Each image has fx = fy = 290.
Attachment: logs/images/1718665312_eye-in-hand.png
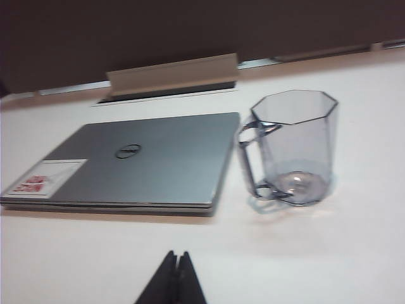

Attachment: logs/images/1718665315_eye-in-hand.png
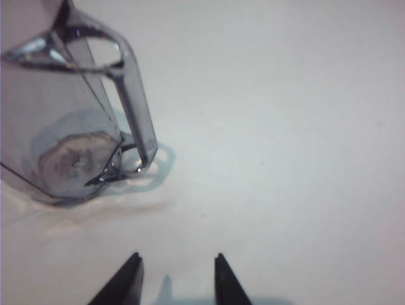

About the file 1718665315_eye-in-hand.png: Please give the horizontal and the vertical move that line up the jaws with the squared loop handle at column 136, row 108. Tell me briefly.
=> Move the gripper 1.0 inches left and 1.2 inches up.
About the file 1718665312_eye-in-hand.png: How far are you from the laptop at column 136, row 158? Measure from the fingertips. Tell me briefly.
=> I'd put it at 13.5 inches.
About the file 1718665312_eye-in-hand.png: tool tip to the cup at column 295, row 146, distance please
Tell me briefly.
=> About 8.0 inches straight-line.
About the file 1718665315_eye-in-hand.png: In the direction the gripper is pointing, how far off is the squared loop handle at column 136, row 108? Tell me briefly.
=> 2.4 inches more.
